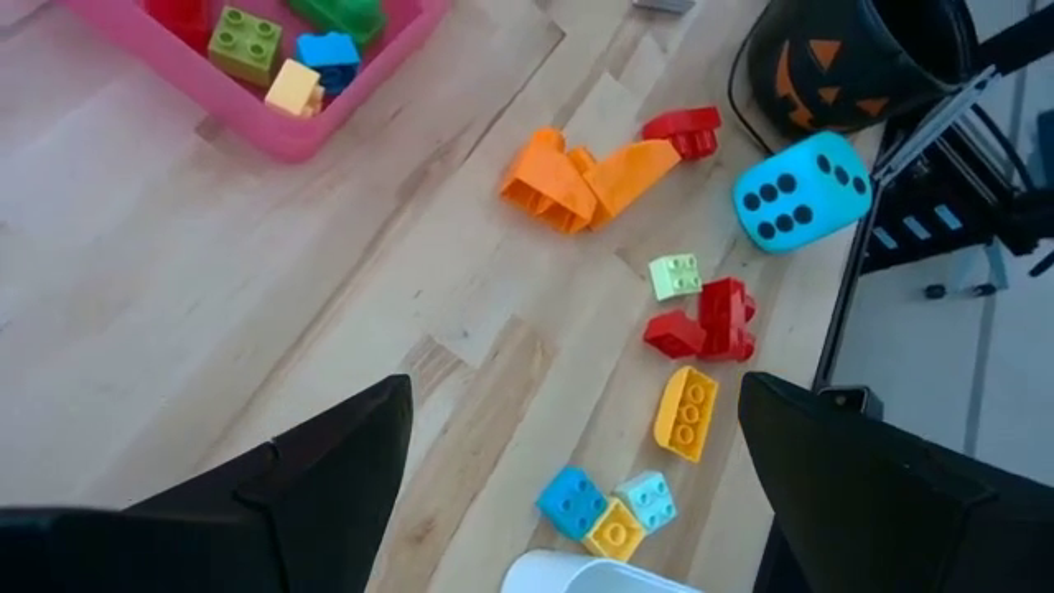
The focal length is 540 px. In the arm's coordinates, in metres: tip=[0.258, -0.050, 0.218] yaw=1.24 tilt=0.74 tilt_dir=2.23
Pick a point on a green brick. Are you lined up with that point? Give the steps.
Green brick: pixel (247, 35)
Going straight down, the gripper lands at: (374, 422)
Error right in the picture ≈ -0.091 m
Error up in the picture ≈ 0.218 m
Picture right, in the arm's axes = (cos(yaw), sin(yaw)) = (cos(1.24), sin(1.24)) = (0.325, 0.946)
Picture up, in the arm's axes = (-sin(yaw), cos(yaw)) = (-0.946, 0.325)
Move = error right × picture right + error up × picture up = -0.091 × (0.325, 0.946) + 0.218 × (-0.946, 0.325) = (-0.236, -0.015) m
Goal = tip + move = (0.258, -0.050) + (-0.236, -0.015) = (0.022, -0.065) m
Length of the move = √((-0.236)² + (-0.015)²) = 0.236 m
Lined up (within 0.02 m)? 0.236 ≥ 0.02, so no
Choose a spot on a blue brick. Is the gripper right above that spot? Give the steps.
Blue brick: pixel (572, 503)
Going straight down, the gripper lands at: (374, 422)
Error right in the picture ≈ 0.120 m
Error up in the picture ≈ -0.049 m
Picture right, in the arm's axes = (cos(yaw), sin(yaw)) = (cos(1.24), sin(1.24)) = (0.325, 0.946)
Picture up, in the arm's axes = (-sin(yaw), cos(yaw)) = (-0.946, 0.325)
Move = error right × picture right + error up × picture up = 0.120 × (0.325, 0.946) + (-0.049) × (-0.946, 0.325) = (0.085, 0.098) m
Goal = tip + move = (0.258, -0.050) + (0.085, 0.098) = (0.343, 0.048) m
Length of the move = √(0.085² + 0.098²) = 0.130 m
Lined up (within 0.02 m)? 0.130 ≥ 0.02, so no
